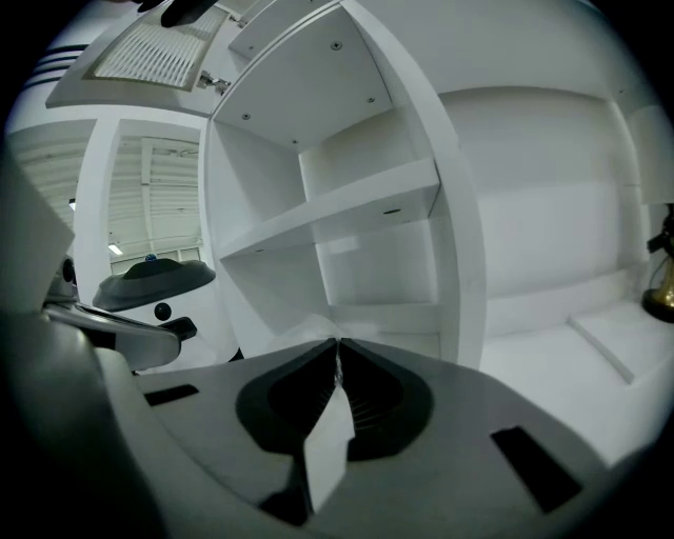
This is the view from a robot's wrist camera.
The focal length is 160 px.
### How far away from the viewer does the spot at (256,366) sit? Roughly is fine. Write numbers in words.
six centimetres

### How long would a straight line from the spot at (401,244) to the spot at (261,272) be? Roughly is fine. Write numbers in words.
twenty-eight centimetres

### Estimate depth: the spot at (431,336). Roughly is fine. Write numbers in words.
twenty-nine centimetres

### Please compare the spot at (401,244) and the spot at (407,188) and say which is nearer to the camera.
the spot at (407,188)

